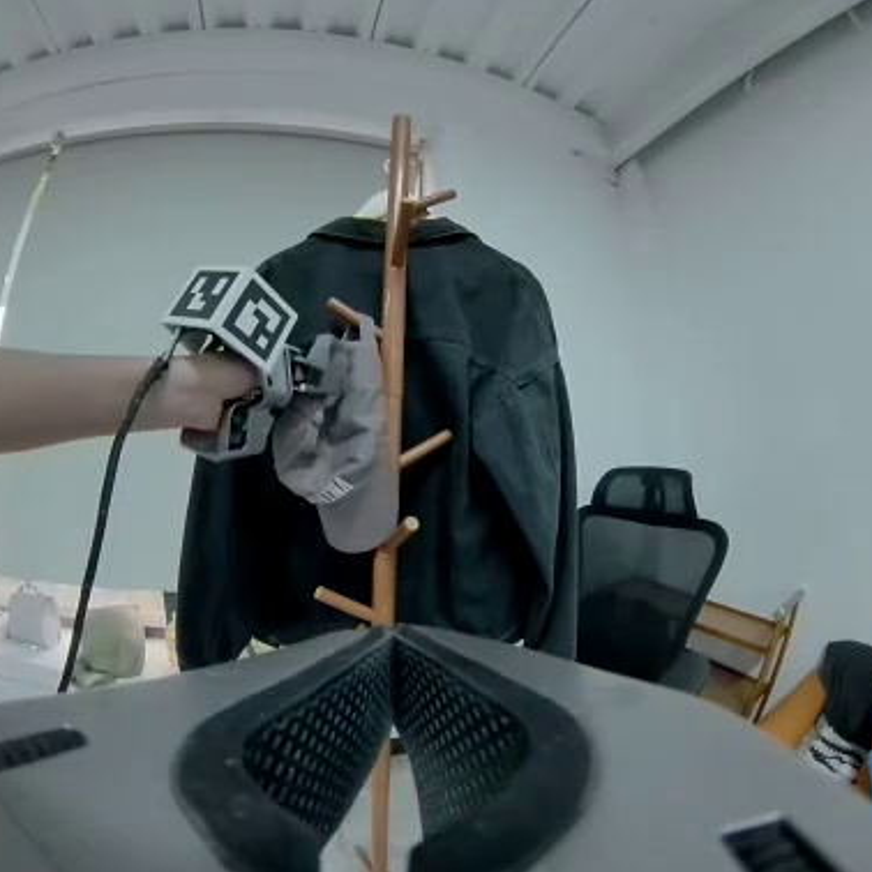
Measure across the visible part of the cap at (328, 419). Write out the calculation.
Real size ≈ 27.3 cm
Opposite edges: (317, 340), (348, 552)
Size in pixels = sqrt((348 - 317)^2 + (552 - 340)^2) = 214 px
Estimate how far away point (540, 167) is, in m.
1.23
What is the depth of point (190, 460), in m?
1.20
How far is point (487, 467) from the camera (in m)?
0.44
